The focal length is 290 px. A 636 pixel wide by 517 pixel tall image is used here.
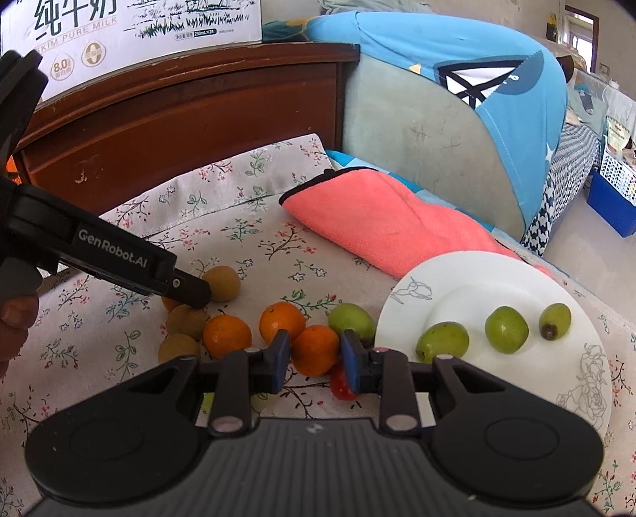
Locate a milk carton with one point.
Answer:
[139,28]

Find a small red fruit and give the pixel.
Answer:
(341, 388)

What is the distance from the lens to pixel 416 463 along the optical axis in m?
0.04

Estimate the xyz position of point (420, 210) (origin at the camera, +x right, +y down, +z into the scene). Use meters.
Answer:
(0.105, -0.056, 0.274)

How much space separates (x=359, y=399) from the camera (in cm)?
16.2

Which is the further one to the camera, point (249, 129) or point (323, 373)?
point (249, 129)

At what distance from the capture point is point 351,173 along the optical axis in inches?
11.66

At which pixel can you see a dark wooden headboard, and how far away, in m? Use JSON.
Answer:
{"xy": [179, 119], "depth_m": 0.285}

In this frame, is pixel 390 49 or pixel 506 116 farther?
pixel 390 49

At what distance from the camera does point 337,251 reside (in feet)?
0.87

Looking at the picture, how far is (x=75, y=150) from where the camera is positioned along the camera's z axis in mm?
223

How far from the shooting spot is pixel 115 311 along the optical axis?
0.21 m

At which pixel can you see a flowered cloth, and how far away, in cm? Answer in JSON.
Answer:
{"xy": [254, 238], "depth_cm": 27.9}

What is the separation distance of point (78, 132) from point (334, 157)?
348mm

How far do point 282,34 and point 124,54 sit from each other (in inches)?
13.83

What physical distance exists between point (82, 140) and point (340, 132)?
1.265ft

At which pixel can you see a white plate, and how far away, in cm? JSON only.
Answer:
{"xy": [496, 278], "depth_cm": 21.8}

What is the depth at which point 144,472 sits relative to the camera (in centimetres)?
3.7

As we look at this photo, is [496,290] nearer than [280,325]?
No

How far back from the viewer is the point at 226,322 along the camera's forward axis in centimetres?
17.5

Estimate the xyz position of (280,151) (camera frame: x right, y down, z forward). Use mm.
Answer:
(-45, -154, 372)

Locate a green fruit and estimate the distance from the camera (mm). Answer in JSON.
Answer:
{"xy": [352, 320], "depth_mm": 183}
